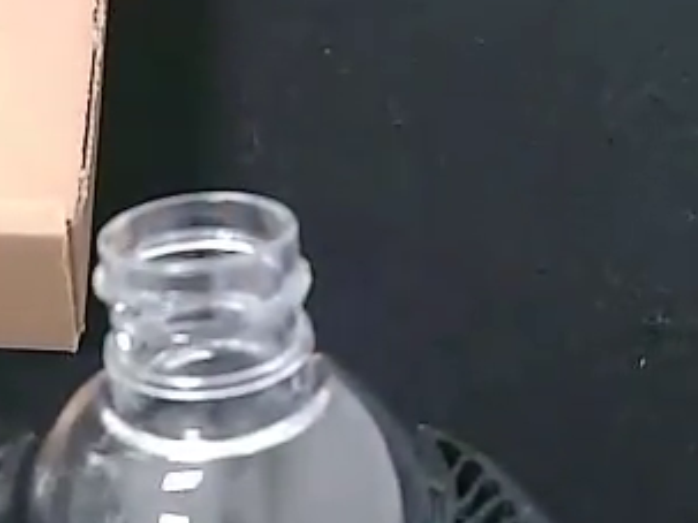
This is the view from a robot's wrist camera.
Give me the depth of point <353, 323>. In m, please.
0.233 m

I'd like to know the distance between point <556, 256> and point <657, 187>. In m, please.
0.033 m

I need the actual distance from point <634, 279> to point <31, 51>, not the on-screen one. In m, please.
0.153 m

Where along the depth axis is point <657, 187>, counting from the camera? In m, please.
0.261 m

How far into the scene is point <457, 123>, counting from the camera? In m, please.
0.263 m

